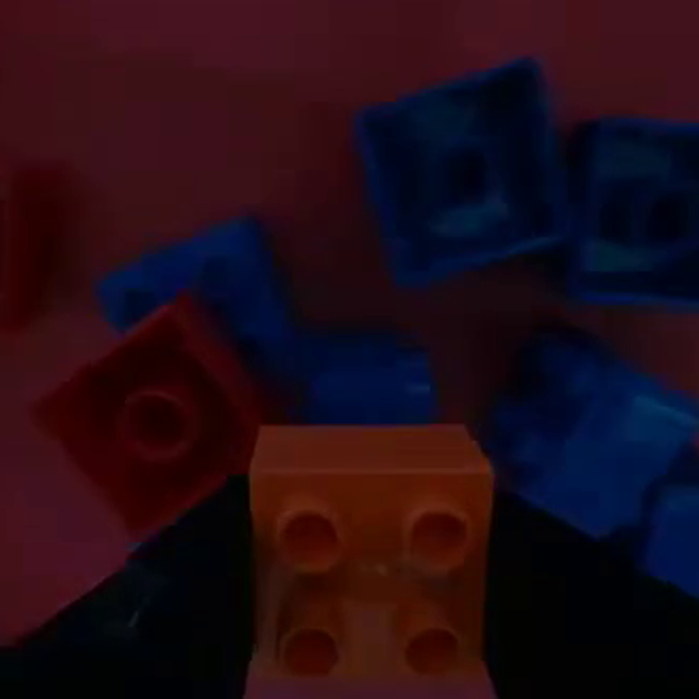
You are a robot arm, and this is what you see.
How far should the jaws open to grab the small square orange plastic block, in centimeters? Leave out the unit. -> 3.1
